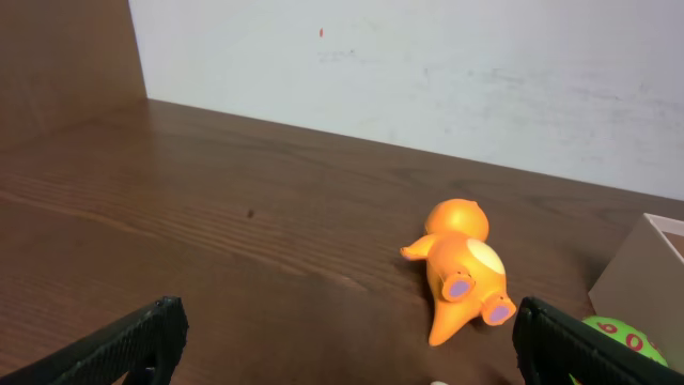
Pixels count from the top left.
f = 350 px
Relative to the end effector, the orange rubber animal falls on the right.
The distance between the lens and the orange rubber animal is 26.7cm.
